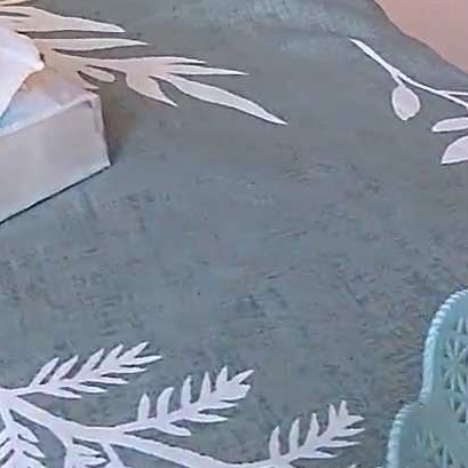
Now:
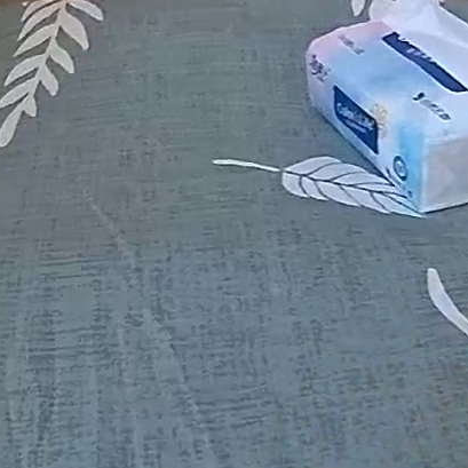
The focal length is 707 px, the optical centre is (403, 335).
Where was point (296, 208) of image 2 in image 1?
out of view
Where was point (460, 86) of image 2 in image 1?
out of view
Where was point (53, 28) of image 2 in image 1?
out of view
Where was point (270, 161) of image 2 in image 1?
out of view
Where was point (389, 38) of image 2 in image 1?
out of view
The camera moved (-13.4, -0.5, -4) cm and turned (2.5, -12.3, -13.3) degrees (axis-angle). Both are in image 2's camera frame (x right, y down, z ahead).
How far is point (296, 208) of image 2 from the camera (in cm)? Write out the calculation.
In image 1: out of view, so can't triangulate
Depth by eye ≈ 32.4 cm
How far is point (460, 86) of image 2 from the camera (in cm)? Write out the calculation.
In image 1: out of view, so can't triangulate
Depth by eye ≈ 33.4 cm
